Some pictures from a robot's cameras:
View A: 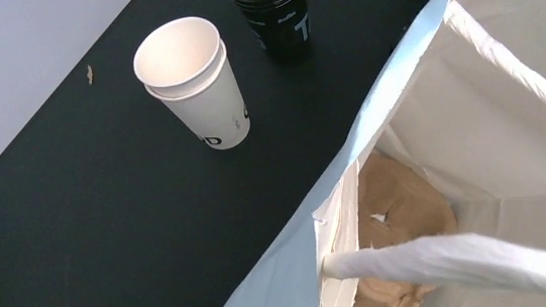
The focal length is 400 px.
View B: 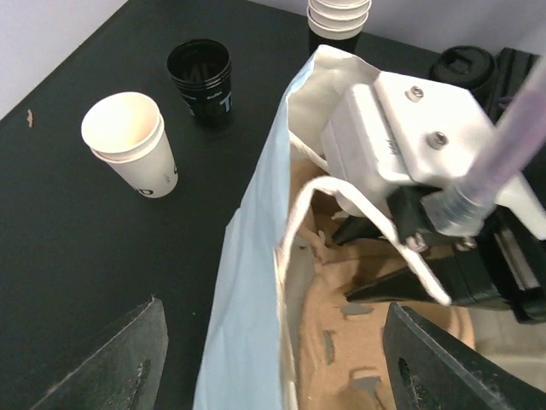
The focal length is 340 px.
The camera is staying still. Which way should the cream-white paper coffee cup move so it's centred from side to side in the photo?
right

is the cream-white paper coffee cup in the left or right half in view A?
left

